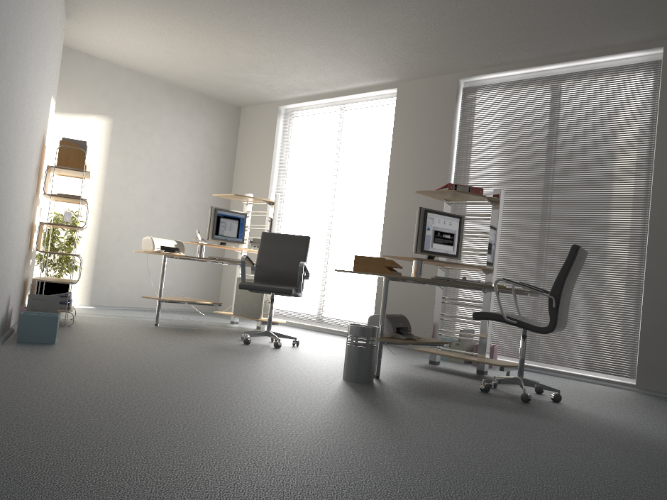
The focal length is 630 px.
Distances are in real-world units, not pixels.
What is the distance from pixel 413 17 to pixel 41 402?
14.2ft

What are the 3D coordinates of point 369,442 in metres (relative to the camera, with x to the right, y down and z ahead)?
(0.15, 0.80, 2.63)

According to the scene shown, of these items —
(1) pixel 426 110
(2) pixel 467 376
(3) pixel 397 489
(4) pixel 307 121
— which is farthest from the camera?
(4) pixel 307 121

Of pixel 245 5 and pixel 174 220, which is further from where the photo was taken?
pixel 174 220

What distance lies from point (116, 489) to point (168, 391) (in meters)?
1.44

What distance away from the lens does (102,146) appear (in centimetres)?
758

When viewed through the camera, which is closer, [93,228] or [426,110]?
[426,110]

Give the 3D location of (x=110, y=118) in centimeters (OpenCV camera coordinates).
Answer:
(-272, -161, 764)

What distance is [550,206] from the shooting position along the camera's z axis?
19.6 ft

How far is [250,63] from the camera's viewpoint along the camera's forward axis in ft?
23.4

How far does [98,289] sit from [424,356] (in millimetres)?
4062

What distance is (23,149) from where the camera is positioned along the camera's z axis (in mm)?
4165

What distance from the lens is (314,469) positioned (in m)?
2.17

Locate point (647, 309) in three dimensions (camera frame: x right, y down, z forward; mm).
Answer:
(2610, 495, 5270)

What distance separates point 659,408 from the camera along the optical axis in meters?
4.44

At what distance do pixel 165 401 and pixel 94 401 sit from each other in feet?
1.06

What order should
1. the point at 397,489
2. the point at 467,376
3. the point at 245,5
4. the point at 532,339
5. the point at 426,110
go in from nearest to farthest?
the point at 397,489, the point at 467,376, the point at 245,5, the point at 532,339, the point at 426,110

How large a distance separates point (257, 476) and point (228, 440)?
0.42 metres

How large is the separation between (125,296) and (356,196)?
3167mm

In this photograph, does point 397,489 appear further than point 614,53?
No

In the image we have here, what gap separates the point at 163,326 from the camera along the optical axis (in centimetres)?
631

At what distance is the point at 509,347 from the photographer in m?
6.11

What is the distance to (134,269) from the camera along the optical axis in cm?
798
